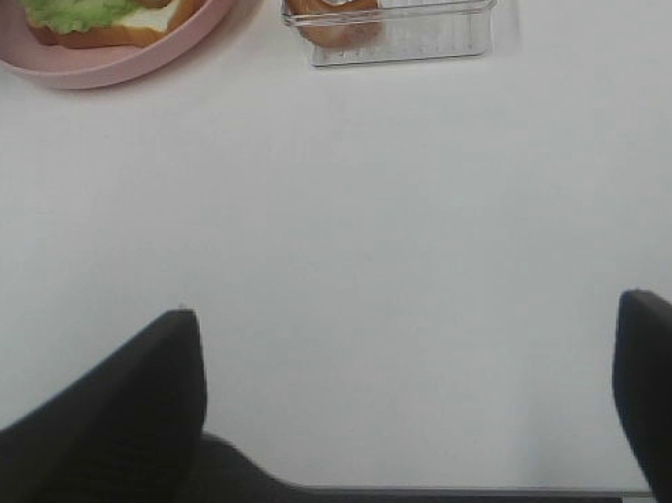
<question>For alignment with the bread at pixel column 140, row 28, what lateral step should the arm take, in inches?</question>
<answer>6.6 left</answer>
<question>Forward distance along the tool axis, fingertips to the bread at pixel column 140, row 28, in inches? Number only.</question>
<answer>14.8</answer>
